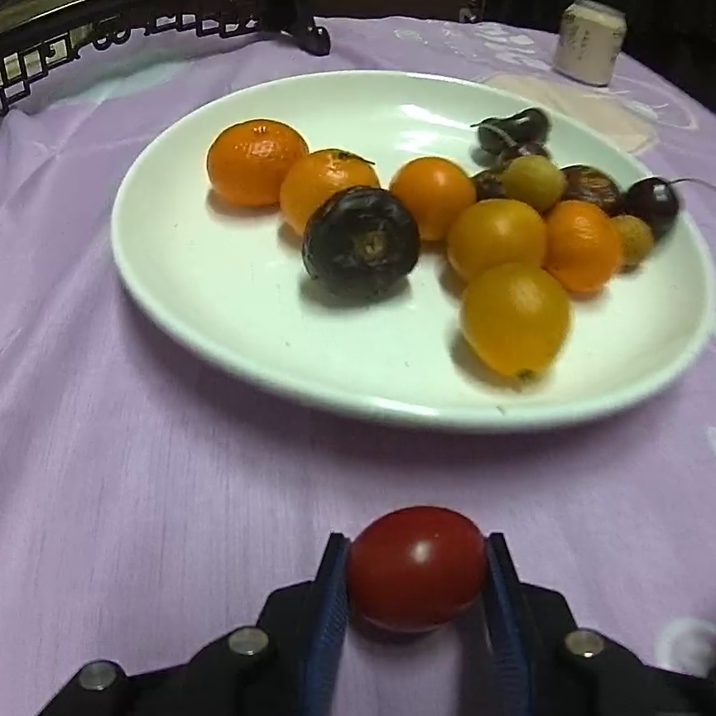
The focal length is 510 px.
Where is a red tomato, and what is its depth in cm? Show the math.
Position in the image: (420, 562)
Edges: (348, 569), (485, 569)
Span in pixels = 485 - 348 = 137 px
True span ≈ 3.0 cm
Distance = focal length × true span / span in pixels = 510 × 3.0 / 137 = 11.2 cm
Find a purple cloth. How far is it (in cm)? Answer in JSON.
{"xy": [2, 487], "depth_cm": 12.1}
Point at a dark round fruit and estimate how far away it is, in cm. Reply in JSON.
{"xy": [361, 244], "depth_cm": 16.2}
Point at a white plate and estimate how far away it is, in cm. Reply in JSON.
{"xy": [218, 278], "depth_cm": 17.6}
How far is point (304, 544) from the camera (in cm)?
13.6
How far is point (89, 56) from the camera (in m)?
0.302
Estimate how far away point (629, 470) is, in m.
0.162
